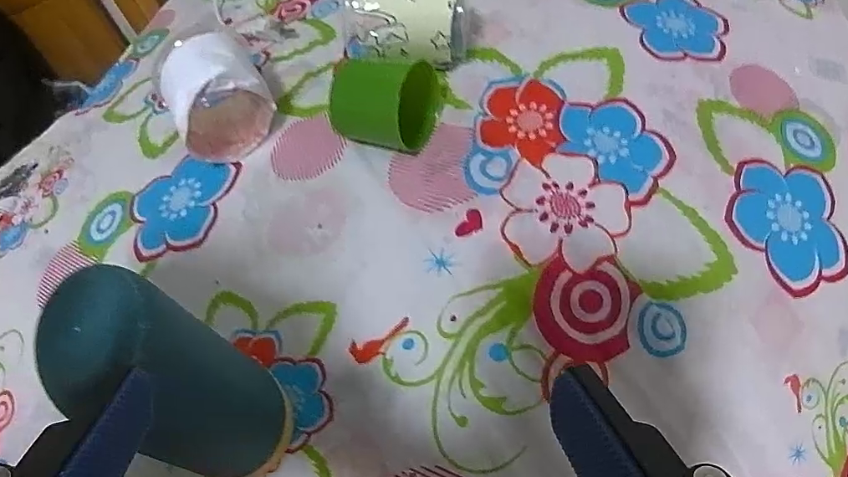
If the arm was aimed at the teal cup at pixel (221, 411) but stopped at the small green cup at pixel (384, 105), on which side of its target did it miss, left or right?
=> right
If a finger tracing straight across the picture must touch the small green cup at pixel (384, 105) before the teal cup at pixel (221, 411), does it start from the left or right?
=> right
If depth keying removed only the more distant of the small green cup at pixel (384, 105) and the teal cup at pixel (221, 411), would the teal cup at pixel (221, 411) stay in the picture?
=> yes
